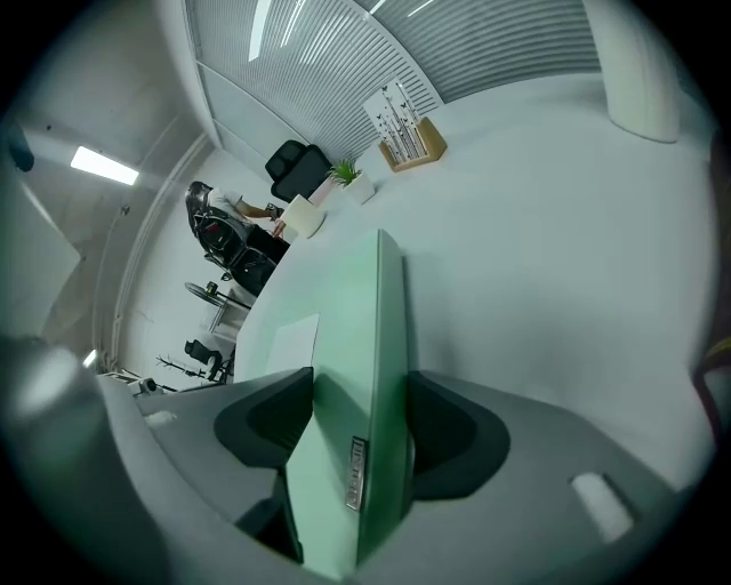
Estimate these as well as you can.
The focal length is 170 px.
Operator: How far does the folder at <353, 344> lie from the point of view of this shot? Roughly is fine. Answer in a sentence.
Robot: The depth of the folder at <353, 344> is 9cm.
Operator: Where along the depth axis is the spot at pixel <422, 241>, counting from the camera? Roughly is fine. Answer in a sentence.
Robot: The camera's distance to the spot at pixel <422, 241> comes out to 16cm.
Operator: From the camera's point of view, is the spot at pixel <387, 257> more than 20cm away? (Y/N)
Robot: N
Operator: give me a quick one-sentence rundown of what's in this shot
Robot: A fisheye view of a gripper with a light green folder-like item between its dark fingers at a white table, with a small potted plant and a wooden holder on the table and a person in the background.
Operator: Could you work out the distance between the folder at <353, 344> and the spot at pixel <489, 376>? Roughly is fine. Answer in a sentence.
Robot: Going straight from the folder at <353, 344> to the spot at pixel <489, 376> covers 8cm.
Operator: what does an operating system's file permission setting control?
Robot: It controls which users can read, write or execute a file.
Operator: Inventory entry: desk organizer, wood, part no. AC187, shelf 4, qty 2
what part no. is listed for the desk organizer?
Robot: The part number listed is AC187.
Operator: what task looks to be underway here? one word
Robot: Grasping
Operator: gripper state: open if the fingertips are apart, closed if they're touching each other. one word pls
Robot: Open
